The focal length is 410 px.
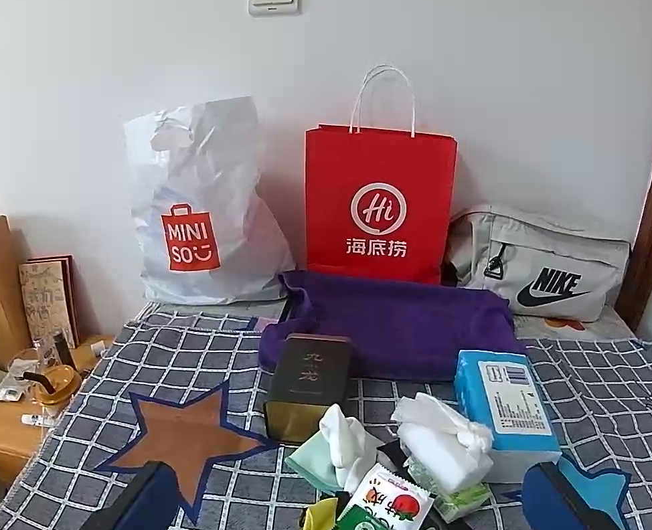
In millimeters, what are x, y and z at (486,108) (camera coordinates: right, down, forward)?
(284, -299, 679)

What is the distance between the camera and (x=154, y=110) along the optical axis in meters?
0.70

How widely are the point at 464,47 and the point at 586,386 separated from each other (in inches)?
23.56

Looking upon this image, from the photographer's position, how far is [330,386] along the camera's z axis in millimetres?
401

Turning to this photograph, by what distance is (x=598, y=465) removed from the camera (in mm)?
349

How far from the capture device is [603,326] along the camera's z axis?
652mm

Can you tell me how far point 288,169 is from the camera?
743 millimetres

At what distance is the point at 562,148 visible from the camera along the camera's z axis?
0.69 metres

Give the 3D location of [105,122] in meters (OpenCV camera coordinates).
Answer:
(-0.437, -0.306, 0.710)

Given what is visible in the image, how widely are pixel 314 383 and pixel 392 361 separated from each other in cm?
12.6

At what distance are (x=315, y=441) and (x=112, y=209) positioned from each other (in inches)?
26.49

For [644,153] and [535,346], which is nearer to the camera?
[535,346]

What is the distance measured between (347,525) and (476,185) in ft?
2.10

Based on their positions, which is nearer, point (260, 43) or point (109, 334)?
point (260, 43)

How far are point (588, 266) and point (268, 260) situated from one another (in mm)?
552

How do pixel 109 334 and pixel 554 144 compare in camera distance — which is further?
pixel 109 334

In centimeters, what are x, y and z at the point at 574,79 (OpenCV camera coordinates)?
(46.0, -38.8, 63.5)

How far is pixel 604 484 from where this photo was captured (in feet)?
1.05

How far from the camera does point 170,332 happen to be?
0.58 m

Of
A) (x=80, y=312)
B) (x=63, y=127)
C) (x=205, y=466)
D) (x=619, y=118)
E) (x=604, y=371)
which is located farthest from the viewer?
(x=80, y=312)

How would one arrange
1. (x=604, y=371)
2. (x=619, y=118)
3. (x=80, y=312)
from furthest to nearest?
(x=80, y=312)
(x=619, y=118)
(x=604, y=371)

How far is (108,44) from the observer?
64.6 cm

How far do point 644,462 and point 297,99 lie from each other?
2.520 ft
